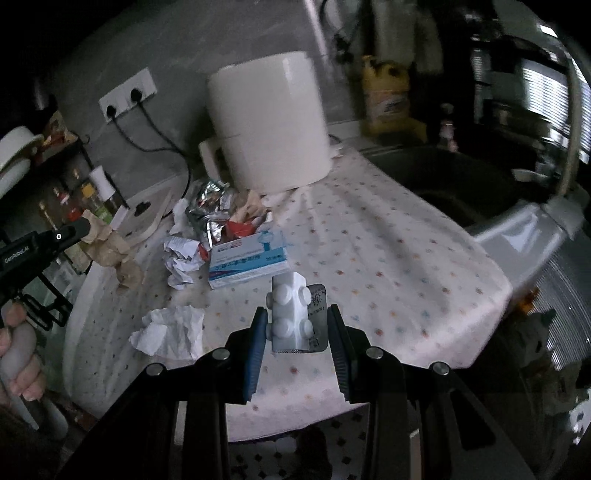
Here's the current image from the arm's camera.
### Find which of the folded pill blister pack at [295, 318] and the crumpled white paper at [181, 259] lies farther from the camera. Reply in plain English.
As for the folded pill blister pack at [295, 318] and the crumpled white paper at [181, 259], the farther away is the crumpled white paper.

### Between the white tissue at [171, 332] and the spot at [447, 352], which is further from where the shot was taken? Reply in plain English.
Depth comparison of the spot at [447, 352] and the white tissue at [171, 332]: the farther is the white tissue at [171, 332].

### Would you say the white air fryer at [269, 137] or the crumpled brown paper at [110, 247] is farther from the camera? Reply in plain English.
As for the white air fryer at [269, 137] and the crumpled brown paper at [110, 247], the farther away is the white air fryer.

### how far is it the folded pill blister pack at [295, 318] to the sink at [435, 181]
A rough figure will do. Reply in plain English.
distance from the folded pill blister pack at [295, 318] to the sink at [435, 181] is roughly 63 cm

